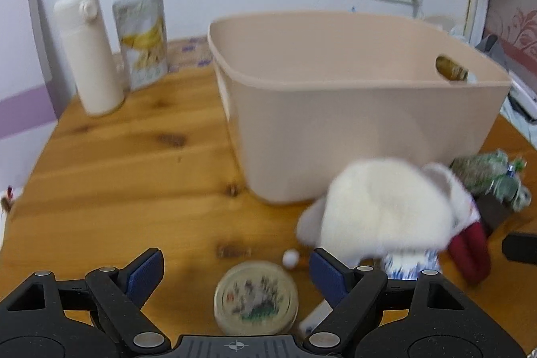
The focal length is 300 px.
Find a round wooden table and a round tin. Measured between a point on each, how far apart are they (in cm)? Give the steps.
Round wooden table: at (118, 168), depth ≈ 31.1 cm
Round tin: at (256, 298), depth ≈ 17.6 cm
Gap in the image plane ≈ 16.8 cm
Depth gap = 31.1 − 17.6 = 13.5 cm
Straight-line distance = √(gap in the image plane² + depth gap²) = √(16.8² + 13.5²) = 21.6 cm
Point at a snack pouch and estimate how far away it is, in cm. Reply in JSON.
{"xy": [143, 36], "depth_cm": 40.6}
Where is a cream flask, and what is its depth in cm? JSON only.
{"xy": [89, 52], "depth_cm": 33.1}
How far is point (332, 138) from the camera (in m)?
0.193
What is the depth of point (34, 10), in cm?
45.3
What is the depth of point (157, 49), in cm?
44.1
